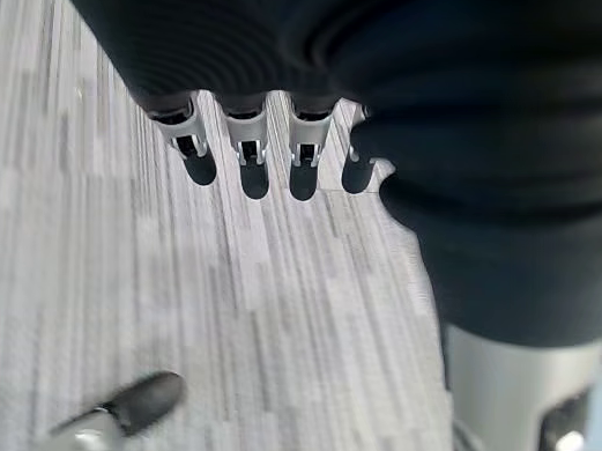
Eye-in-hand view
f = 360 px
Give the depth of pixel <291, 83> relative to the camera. 7.7 centimetres.
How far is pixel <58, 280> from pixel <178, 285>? 17.7 centimetres.
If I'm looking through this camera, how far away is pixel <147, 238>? 62.3 centimetres.
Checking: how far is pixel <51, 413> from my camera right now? 47.3 centimetres.
